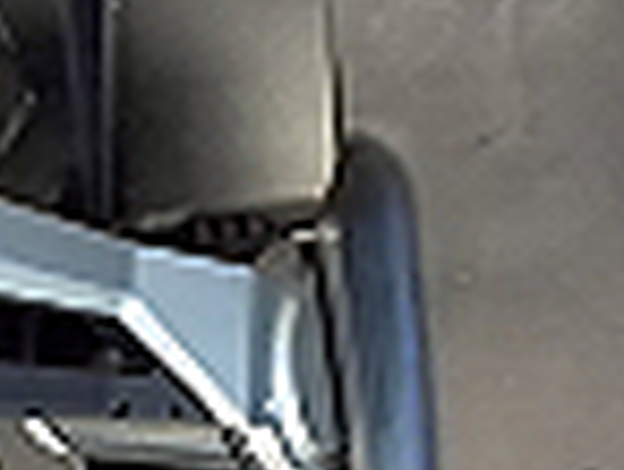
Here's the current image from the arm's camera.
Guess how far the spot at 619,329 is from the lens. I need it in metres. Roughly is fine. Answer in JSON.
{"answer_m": 0.38}
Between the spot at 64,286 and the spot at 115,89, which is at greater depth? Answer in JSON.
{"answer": "spot at 115,89"}
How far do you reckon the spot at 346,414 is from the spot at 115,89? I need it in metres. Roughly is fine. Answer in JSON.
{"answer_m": 0.28}
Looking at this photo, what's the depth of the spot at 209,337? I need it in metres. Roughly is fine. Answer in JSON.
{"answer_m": 0.35}
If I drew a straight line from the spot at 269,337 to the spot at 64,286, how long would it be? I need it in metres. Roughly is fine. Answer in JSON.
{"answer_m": 0.13}
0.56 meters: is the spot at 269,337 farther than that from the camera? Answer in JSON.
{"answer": false}
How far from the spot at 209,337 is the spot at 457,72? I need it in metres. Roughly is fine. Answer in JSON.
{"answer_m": 0.18}
